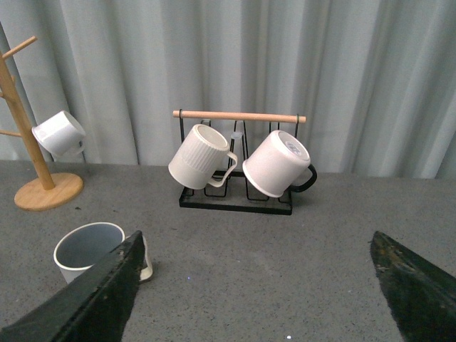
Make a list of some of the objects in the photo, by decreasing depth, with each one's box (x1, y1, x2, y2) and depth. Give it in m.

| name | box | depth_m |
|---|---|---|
| gray curtain | [0, 0, 456, 178] | 0.614 |
| black metal drying rack | [173, 110, 306, 215] | 0.605 |
| wooden mug tree | [0, 36, 83, 211] | 0.604 |
| white mug | [32, 110, 86, 157] | 0.541 |
| white mug | [168, 124, 237, 190] | 0.484 |
| white mug | [242, 130, 317, 197] | 0.474 |
| white mug | [53, 222, 152, 284] | 0.378 |

